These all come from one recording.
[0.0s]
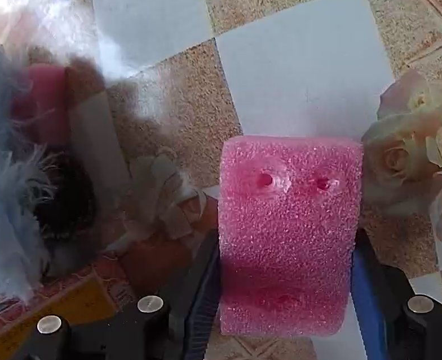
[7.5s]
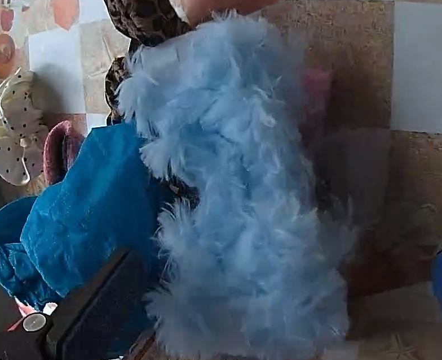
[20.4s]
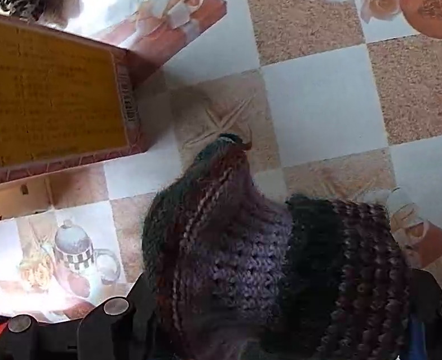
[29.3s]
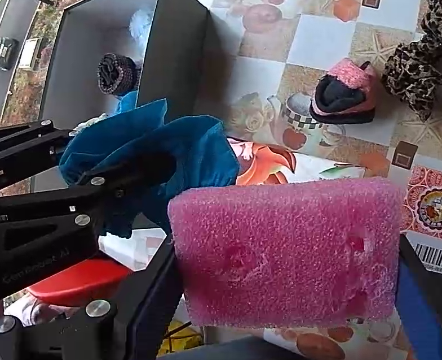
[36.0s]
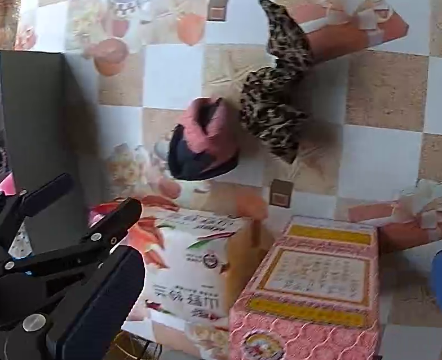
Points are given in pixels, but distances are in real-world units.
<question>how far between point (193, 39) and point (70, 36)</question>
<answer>17.6 centimeters</answer>
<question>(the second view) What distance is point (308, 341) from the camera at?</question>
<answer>10.5 centimeters</answer>
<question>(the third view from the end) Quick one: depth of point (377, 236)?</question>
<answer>8.4 centimeters</answer>
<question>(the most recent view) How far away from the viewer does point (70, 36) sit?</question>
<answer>36.8 centimeters</answer>
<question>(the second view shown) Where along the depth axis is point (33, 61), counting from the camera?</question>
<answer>24.0 centimeters</answer>
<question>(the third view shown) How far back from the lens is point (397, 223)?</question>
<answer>18.8 centimeters</answer>
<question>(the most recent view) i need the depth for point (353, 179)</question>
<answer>27.5 centimeters</answer>
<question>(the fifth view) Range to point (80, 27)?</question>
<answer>35.9 centimeters</answer>
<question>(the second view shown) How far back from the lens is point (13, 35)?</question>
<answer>24.3 centimeters</answer>
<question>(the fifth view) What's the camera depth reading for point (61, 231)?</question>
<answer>37.1 centimeters</answer>
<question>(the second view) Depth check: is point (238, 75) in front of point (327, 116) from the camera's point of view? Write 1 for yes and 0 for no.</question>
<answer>1</answer>
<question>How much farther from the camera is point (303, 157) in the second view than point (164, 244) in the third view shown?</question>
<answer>3.6 centimeters</answer>
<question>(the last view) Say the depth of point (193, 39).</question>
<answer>30.4 centimeters</answer>
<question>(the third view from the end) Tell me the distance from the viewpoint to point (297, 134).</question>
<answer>20.3 centimeters</answer>
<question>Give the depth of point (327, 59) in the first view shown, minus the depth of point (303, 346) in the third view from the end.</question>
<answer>5.0 centimeters</answer>
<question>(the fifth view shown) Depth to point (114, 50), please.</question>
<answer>34.4 centimeters</answer>
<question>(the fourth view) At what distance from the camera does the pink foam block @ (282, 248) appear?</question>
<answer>9.9 centimeters</answer>
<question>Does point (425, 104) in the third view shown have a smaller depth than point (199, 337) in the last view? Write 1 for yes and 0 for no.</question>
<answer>1</answer>
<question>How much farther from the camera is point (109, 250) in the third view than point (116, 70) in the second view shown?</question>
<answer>10.4 centimeters</answer>
